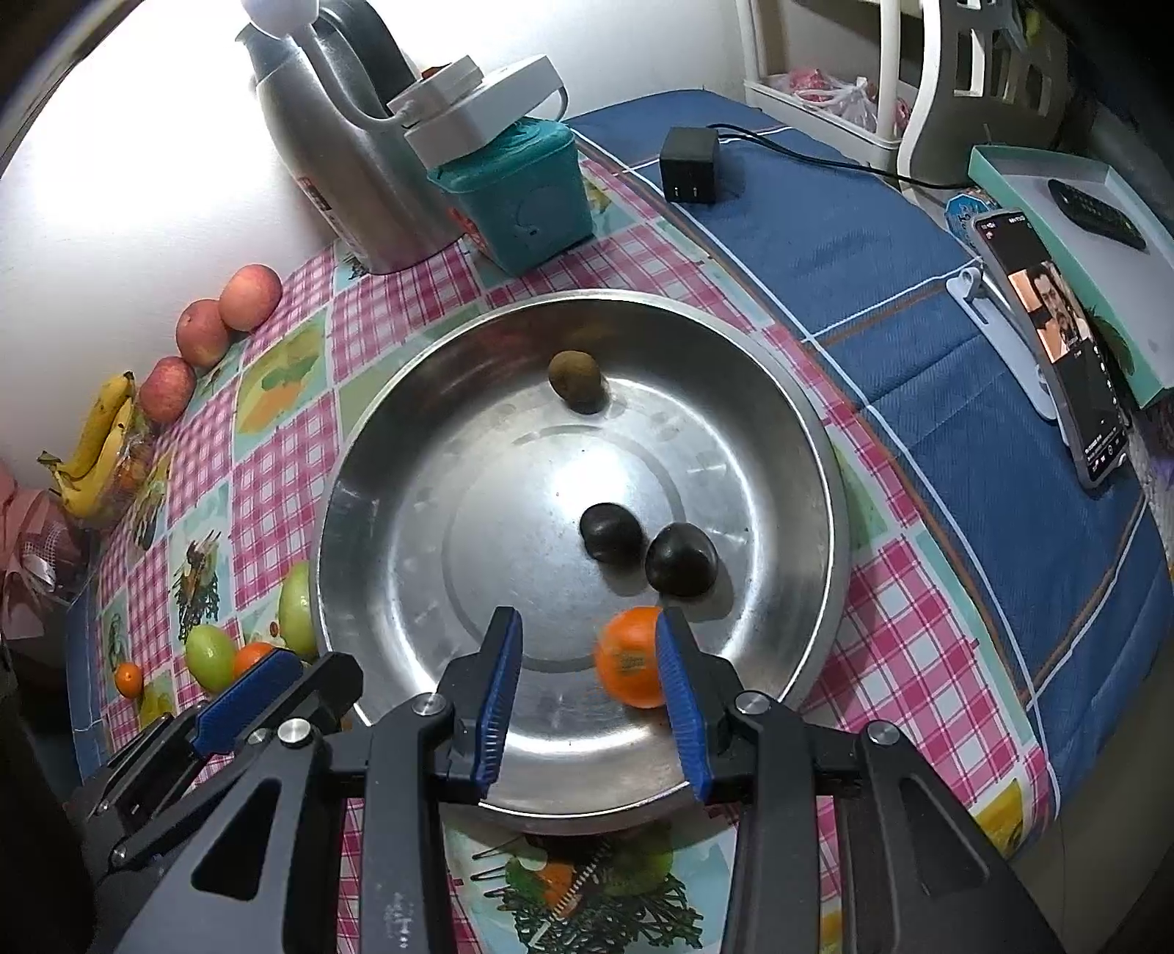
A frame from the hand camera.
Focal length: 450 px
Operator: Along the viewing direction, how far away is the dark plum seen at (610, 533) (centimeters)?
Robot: 17.6
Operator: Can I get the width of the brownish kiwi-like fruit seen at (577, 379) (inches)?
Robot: 0.9
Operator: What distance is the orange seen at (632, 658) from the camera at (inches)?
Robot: 5.6
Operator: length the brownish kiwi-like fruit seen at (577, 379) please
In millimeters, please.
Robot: 34
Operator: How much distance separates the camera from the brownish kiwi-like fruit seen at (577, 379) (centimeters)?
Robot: 20.5
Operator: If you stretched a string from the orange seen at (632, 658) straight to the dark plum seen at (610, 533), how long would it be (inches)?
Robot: 2.0
